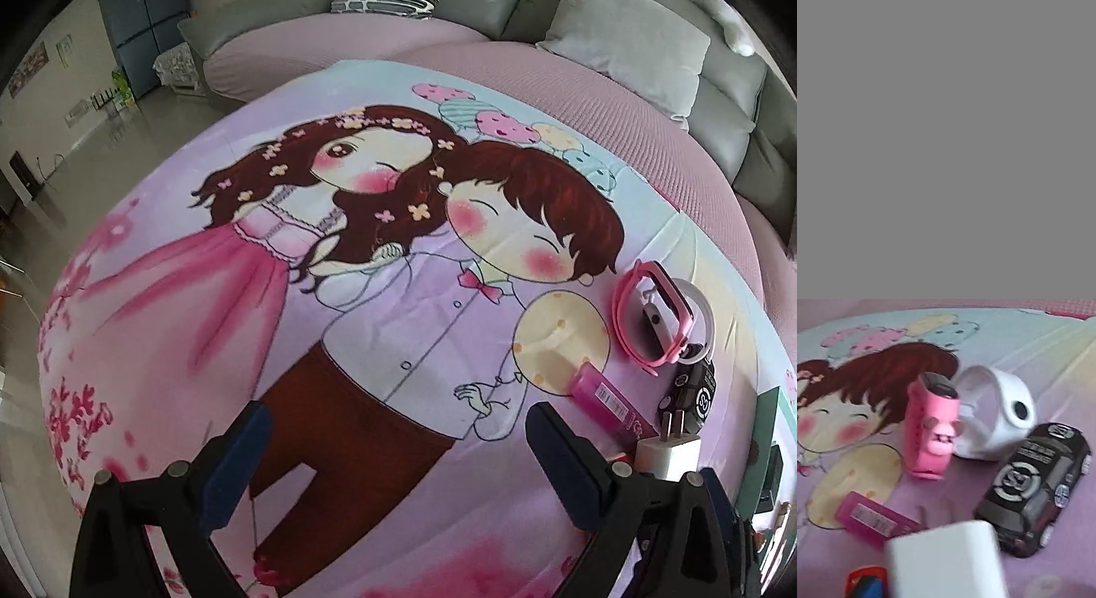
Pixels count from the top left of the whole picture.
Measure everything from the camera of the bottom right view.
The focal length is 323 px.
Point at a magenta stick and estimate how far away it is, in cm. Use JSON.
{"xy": [875, 521], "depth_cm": 15.2}
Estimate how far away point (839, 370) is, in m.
0.277
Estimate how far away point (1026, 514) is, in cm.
12.6
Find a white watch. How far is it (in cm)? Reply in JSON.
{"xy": [999, 416], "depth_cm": 14.2}
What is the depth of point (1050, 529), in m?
0.139
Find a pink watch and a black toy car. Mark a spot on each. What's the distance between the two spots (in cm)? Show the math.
Pink watch: pixel (932, 431), depth ~ 14.4 cm
Black toy car: pixel (1037, 485), depth ~ 13.0 cm
Offset in the image plane ~ 5.2 cm
Depth offset = 14.4 - 13.0 = 1.4 cm
Total distance = sqrt(offset in the image plane**2 + depth offset**2) = sqrt(5.2**2 + 1.4**2) = 5.4 cm
